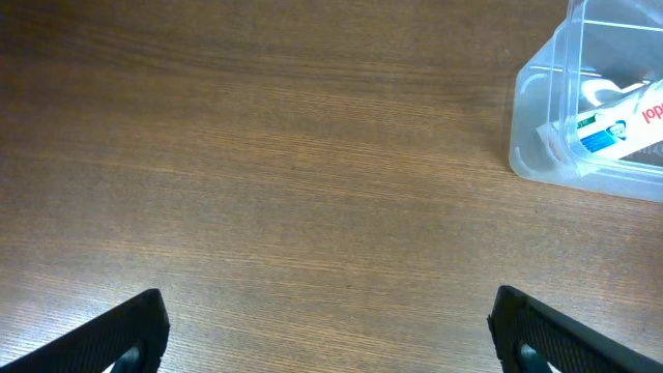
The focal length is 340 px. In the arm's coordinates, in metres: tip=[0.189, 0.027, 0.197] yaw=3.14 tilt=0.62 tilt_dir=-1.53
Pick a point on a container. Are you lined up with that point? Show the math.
Container: at (597, 62)
Spot straight below the gripper: (337, 263)
Offset right in the picture ≈ 0.234 m
Offset up in the picture ≈ 0.180 m
Picture right, in the arm's axes = (cos(yaw), sin(yaw)) = (cos(3.14), sin(3.14)) = (-1.000, 0.002)
Picture up, in the arm's axes = (-sin(yaw), cos(yaw)) = (-0.002, -1.000)
Move = offset right × picture right + offset up × picture up = 0.234 × (-1.000, 0.002) + 0.180 × (-0.002, -1.000) = (-0.234, -0.180) m
New position = tip + move = (0.189, 0.027) + (-0.234, -0.180) = (-0.045, -0.153) m
Distance to move = √((-0.234)² + (-0.180)²) = 0.295 m
Lined up (within 0.02 m)? 0.295 ≥ 0.02, so no
